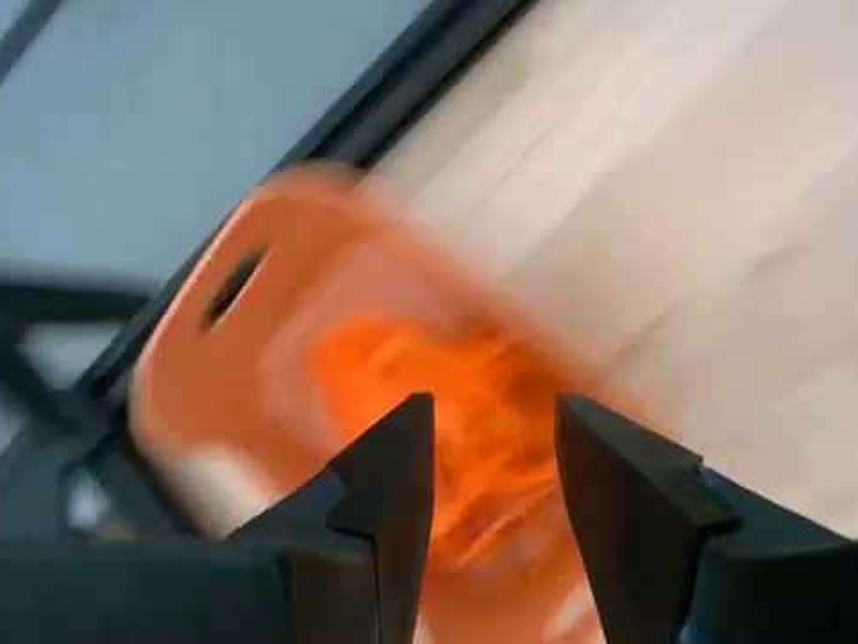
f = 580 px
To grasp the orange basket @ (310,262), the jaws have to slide left.
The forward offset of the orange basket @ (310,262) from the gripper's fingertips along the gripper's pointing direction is 0.108m.
